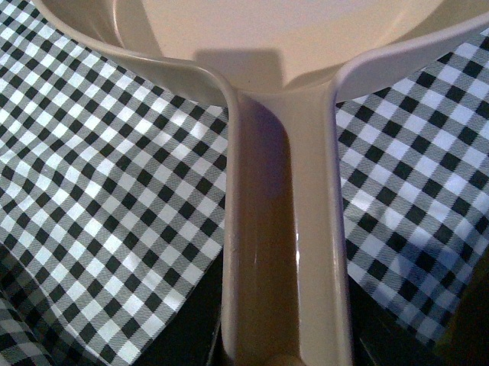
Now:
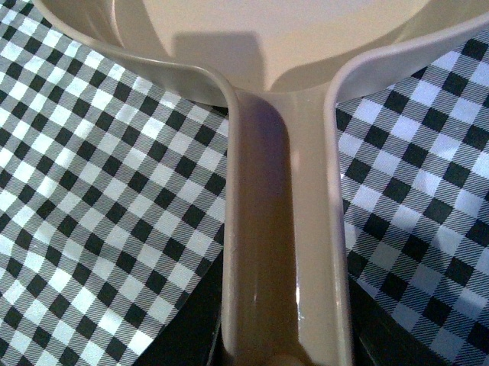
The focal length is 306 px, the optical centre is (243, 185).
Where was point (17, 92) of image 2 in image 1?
[31, 79]
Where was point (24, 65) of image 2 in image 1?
[40, 61]
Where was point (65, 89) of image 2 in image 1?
[67, 79]
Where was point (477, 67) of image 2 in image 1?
hidden
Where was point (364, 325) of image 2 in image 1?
on the gripper
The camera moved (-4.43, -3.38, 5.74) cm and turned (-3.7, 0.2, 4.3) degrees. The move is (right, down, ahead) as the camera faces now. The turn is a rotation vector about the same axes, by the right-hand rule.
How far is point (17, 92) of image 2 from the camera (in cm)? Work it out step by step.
Match in image 1: (31, 79)
Lens distortion: small
Without the rotation = (31, 79) rotated by (3.7, -0.2, -4.3) degrees = (16, 73)
Parallax in y = 73 - 92 = -19 px
Pixels from centre = 73 - 185 = -112 px
Depth = (focal length * move down - pixels from centre * move ahead) / parallax = (306 * (-3.38) - (-112) * 5.74) / (-19) = (-1034.28 - (-642.88)) / (-19) = -391.4 / (-19) = 20.6 cm
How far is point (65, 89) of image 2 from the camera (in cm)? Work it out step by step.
Match in image 1: (67, 79)
Lens distortion: small
Without the rotation = (67, 79) rotated by (3.7, -0.2, -4.3) degrees = (53, 70)
Parallax in y = 70 - 89 = -19 px
Pixels from centre = 70 - 185 = -115 px
Depth = (focal length * move down - pixels from centre * move ahead) / parallax = (306 * (-3.38) - (-115) * 5.74) / (-19) = (-1034.28 - (-660.1)) / (-19) = -374.18 / (-19) = 19.7 cm
